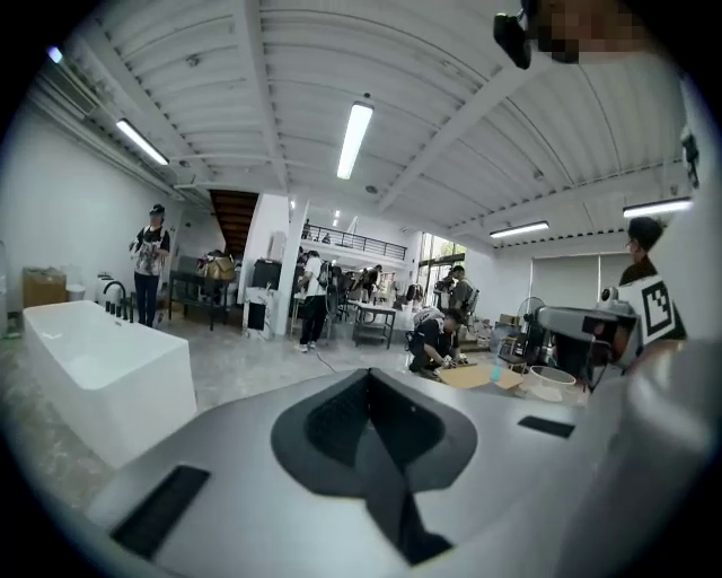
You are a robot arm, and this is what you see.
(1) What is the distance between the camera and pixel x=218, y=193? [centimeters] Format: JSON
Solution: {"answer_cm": 265.7}
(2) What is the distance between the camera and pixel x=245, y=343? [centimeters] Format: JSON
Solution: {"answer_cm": 206.2}
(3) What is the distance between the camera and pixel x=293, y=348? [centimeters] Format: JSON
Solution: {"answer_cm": 237.0}
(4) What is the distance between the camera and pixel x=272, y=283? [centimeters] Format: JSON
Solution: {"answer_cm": 294.5}
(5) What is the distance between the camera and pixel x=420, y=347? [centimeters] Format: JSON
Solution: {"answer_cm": 210.6}
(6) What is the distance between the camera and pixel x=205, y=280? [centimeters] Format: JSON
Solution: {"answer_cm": 222.6}
